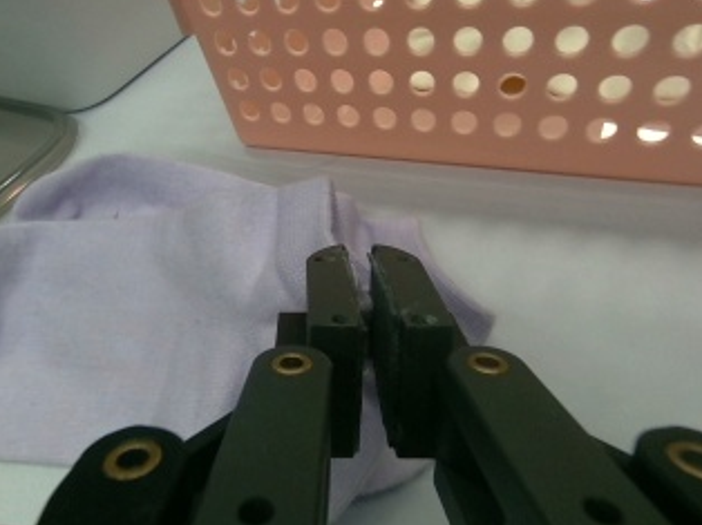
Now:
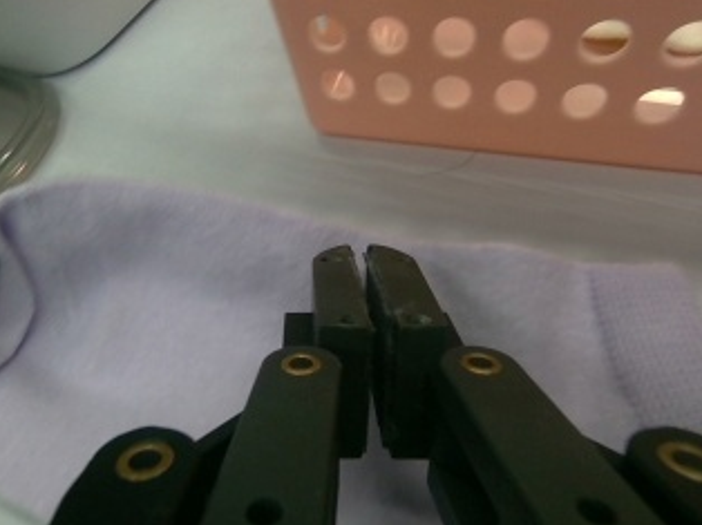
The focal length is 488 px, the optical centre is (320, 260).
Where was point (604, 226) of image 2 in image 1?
[406, 196]
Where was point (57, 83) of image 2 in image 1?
[78, 117]
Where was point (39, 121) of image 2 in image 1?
[61, 139]
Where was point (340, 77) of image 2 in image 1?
[252, 106]
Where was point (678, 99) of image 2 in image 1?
[432, 116]
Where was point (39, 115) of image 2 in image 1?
[61, 135]
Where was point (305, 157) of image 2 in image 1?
[234, 160]
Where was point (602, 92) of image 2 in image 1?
[393, 113]
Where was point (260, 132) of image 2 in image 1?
[208, 146]
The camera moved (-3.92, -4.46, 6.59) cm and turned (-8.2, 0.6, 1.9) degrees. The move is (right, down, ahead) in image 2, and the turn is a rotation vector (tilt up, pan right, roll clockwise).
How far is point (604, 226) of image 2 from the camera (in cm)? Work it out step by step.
Match in image 1: (406, 196)
Lens distortion: small
Without the rotation = (406, 196) rotated by (8.2, -0.6, -1.9) degrees = (400, 120)
Shift in x = 400 - 604 = -204 px
Pixels from centre = 400 - 320 = 80 px
Depth = (focal length * move right - pixels from centre * move ahead) / shift = (488 * (-3.92) - 80 * 6.59) / (-204) = (-1912.96 - 527.2) / (-204) = -2440.16 / (-204) = 12.0 cm
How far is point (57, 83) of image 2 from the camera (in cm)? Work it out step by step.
Match in image 1: (78, 117)
Lens distortion: small
Without the rotation = (78, 117) rotated by (8.2, -0.6, -1.9) degrees = (52, 45)
Shift in y = 45 - 83 = -38 px
Pixels from centre = 45 - 260 = -215 px
Depth = (focal length * move down - pixels from centre * move ahead) / shift = (488 * (-4.46) - (-215) * 6.59) / (-38) = (-2176.48 - (-1416.85)) / (-38) = -759.63 / (-38) = 20.0 cm
